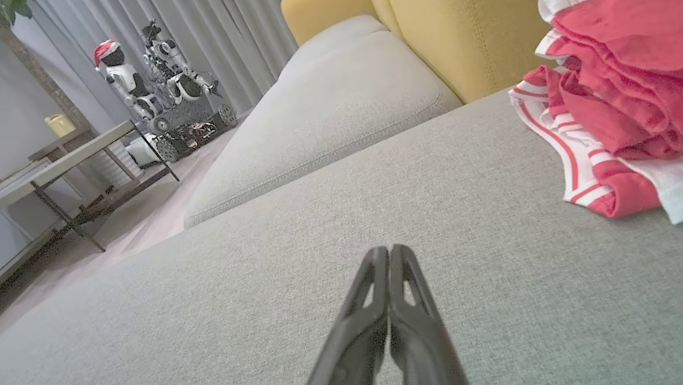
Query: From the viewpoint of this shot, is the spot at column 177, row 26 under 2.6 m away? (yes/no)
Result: No.
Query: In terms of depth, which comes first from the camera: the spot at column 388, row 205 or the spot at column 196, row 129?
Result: Checking the spot at column 388, row 205 against the spot at column 196, row 129, the one with less depth is the spot at column 388, row 205.
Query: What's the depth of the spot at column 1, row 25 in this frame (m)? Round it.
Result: The distance between the lens and the spot at column 1, row 25 is 3.0 m.
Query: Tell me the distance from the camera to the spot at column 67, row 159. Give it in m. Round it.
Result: The spot at column 67, row 159 has a depth from the camera of 2.0 m.
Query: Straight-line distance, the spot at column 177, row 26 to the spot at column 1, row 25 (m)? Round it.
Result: Measured point to point, the spot at column 177, row 26 and the spot at column 1, row 25 are 1.2 m apart.
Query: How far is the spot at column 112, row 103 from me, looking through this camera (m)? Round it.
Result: From where the picture was taken, the spot at column 112, row 103 is about 3.8 m away.
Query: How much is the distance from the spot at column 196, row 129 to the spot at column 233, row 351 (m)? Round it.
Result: Measured in 3D, the distance from the spot at column 196, row 129 to the spot at column 233, row 351 is 3.4 m.
